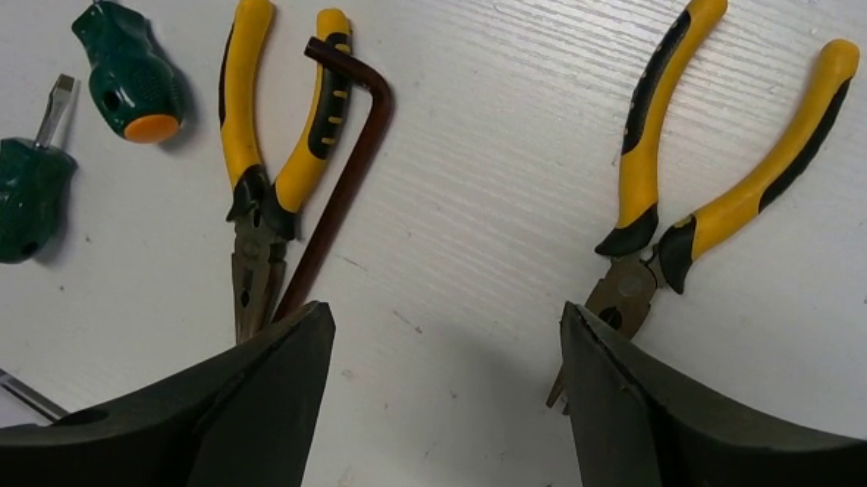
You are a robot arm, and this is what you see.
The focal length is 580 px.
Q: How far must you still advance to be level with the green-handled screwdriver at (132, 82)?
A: In the pointing direction, the distance still to close between the jaws and the green-handled screwdriver at (132, 82) is 120 mm.
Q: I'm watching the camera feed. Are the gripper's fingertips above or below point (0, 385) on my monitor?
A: In the photo, the gripper's fingertips are above point (0, 385).
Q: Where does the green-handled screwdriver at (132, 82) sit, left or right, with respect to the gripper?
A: The green-handled screwdriver at (132, 82) is positioned to the gripper's left.
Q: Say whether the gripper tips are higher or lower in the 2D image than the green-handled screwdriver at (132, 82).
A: In the 2D image, the gripper tips appear lower than the green-handled screwdriver at (132, 82).
